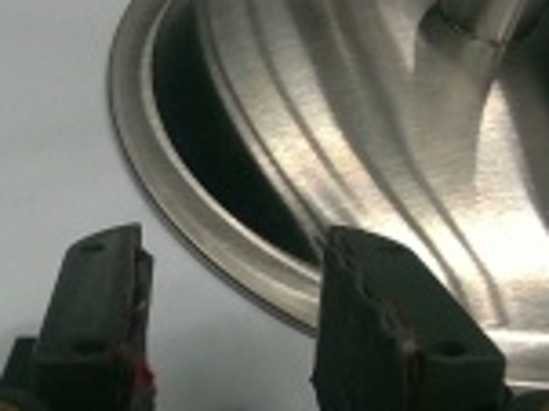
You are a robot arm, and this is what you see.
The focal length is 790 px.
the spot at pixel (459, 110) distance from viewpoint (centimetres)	16
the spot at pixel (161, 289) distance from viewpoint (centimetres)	13
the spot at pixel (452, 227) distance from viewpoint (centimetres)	14
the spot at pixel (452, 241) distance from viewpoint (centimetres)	14
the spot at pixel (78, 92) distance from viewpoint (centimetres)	16
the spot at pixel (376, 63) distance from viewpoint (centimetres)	17
